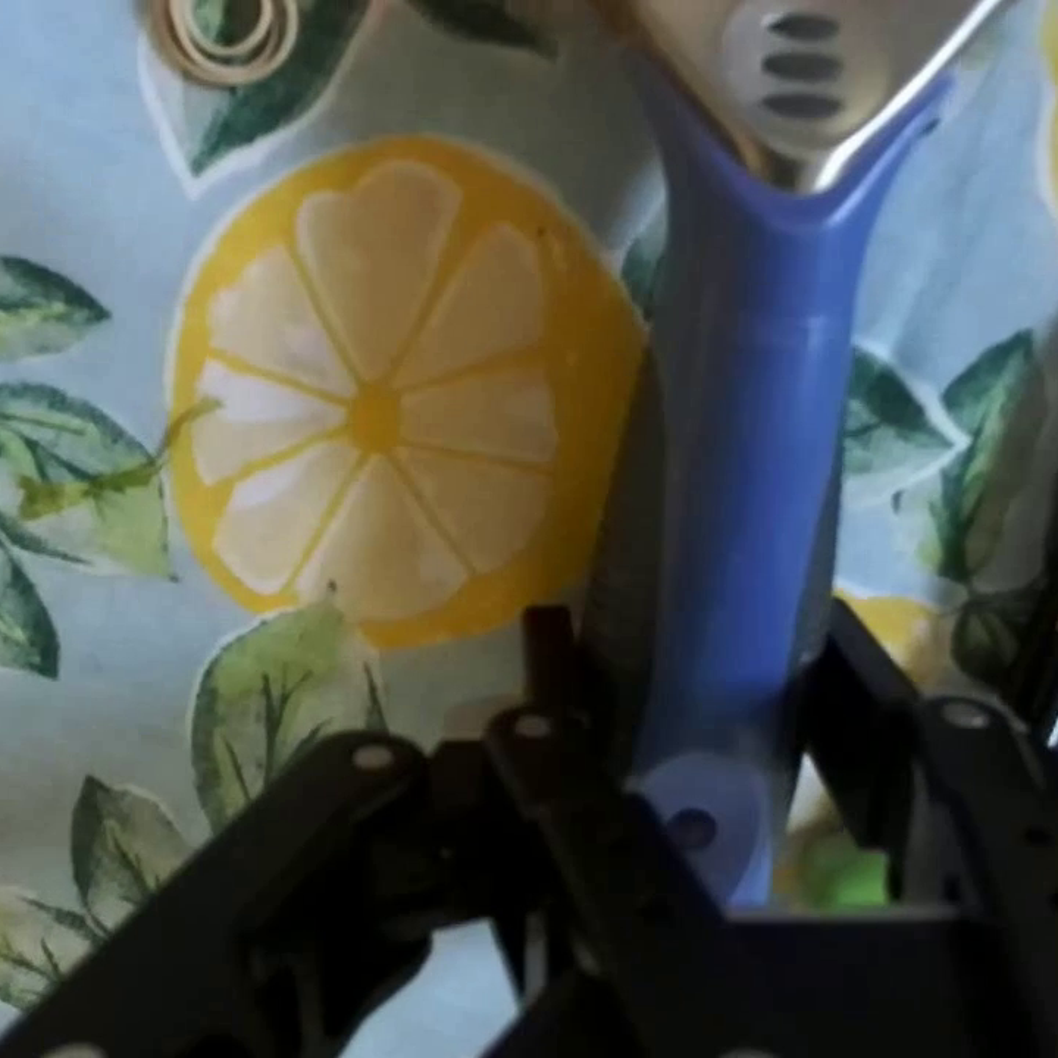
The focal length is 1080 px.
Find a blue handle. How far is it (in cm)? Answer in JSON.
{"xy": [756, 303], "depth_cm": 12.5}
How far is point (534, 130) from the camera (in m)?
0.153
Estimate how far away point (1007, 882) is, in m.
0.090
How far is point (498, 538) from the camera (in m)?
0.171
